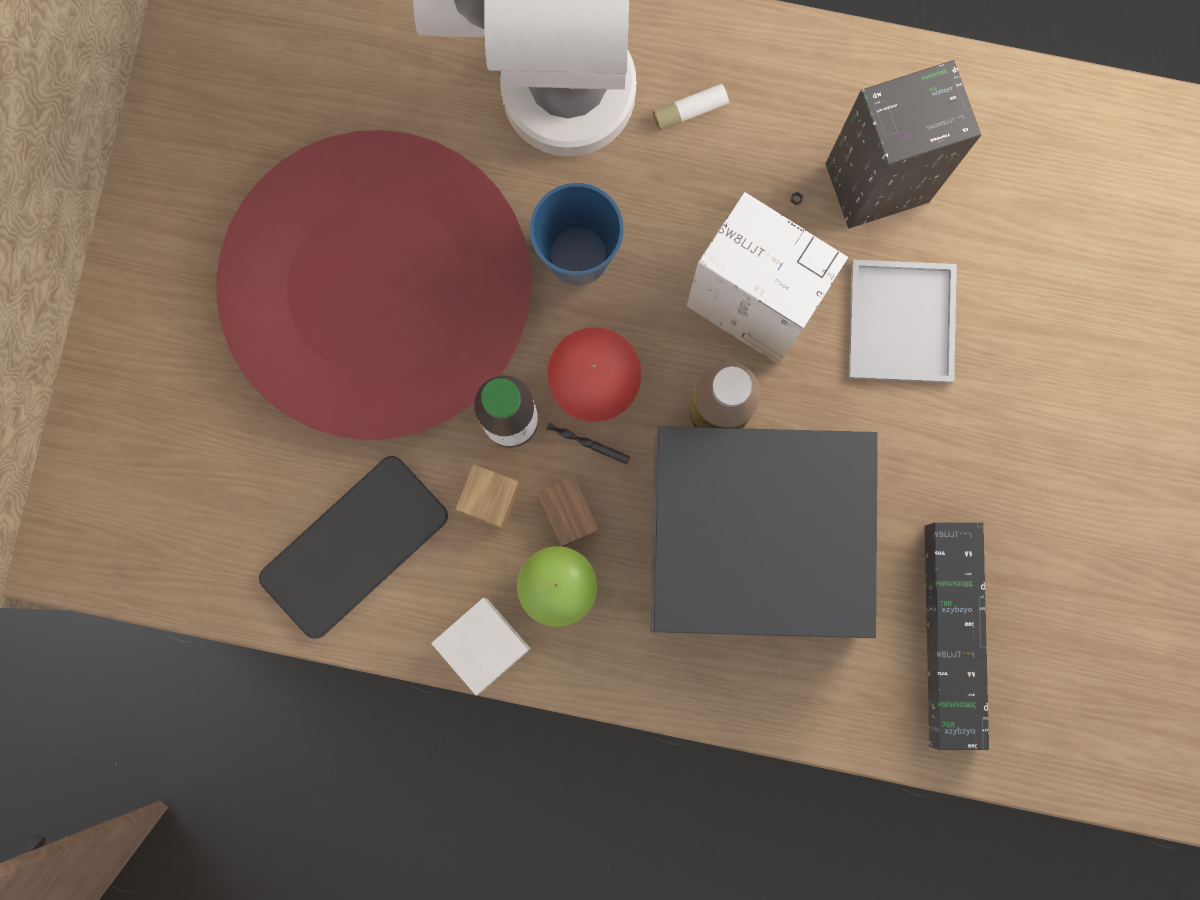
1. quick check: the plate located at (373, 284) or the box located at (901, 143) closer to cam?
box
2. What depth would a depth sensor at the camera report for the bottle located at (506, 411) (cm)?
126
3. Looking at this photo, what's the depth of the point at (382, 576) (cm)?
138
